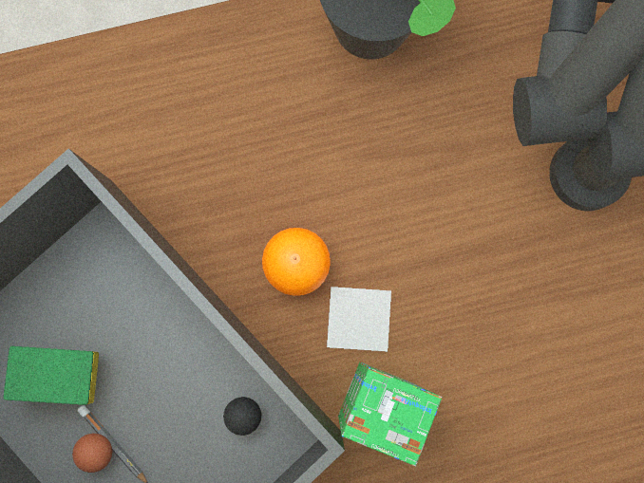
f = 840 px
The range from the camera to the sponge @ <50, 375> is 91 cm.
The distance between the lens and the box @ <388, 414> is 77 cm.
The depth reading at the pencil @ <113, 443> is 96 cm.
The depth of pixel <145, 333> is 98 cm.
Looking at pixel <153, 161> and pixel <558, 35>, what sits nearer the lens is pixel <558, 35>.
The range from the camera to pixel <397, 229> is 100 cm.
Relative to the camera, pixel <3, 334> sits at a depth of 98 cm.
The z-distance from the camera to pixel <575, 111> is 80 cm.
